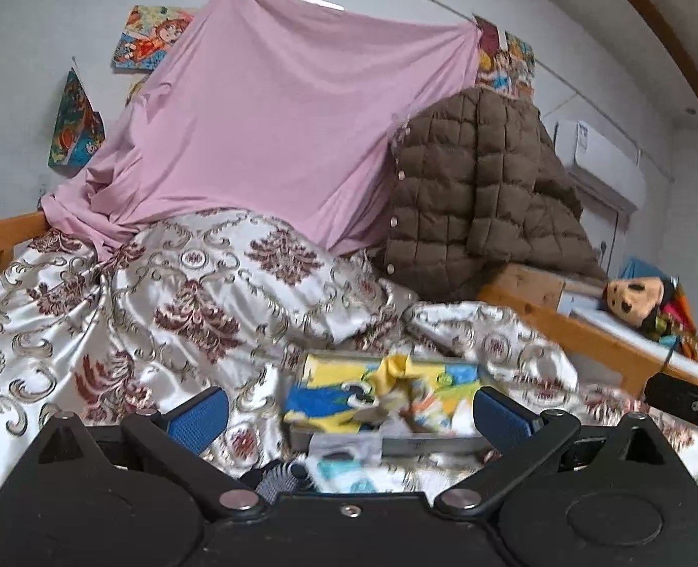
The camera's distance to the point at <587, 436> comes out to 7.8 cm.
The estimated depth of the pink sheet at <271, 127> from the camera is 110.3 cm.
Looking through the camera, the point at <227, 294> is about 69.4 cm away.
The point at <423, 377> appears at a camera distance of 50.4 cm.
The point at <630, 373> lies at roughly 54.5 cm from the camera.
The distance from the pink sheet at <271, 127> to the point at <356, 27> is 50.2 cm.
The camera sees the point at <304, 148> at a depth of 116.1 cm.
The estimated depth of the point at <425, 317> from the camera is 91.6 cm.
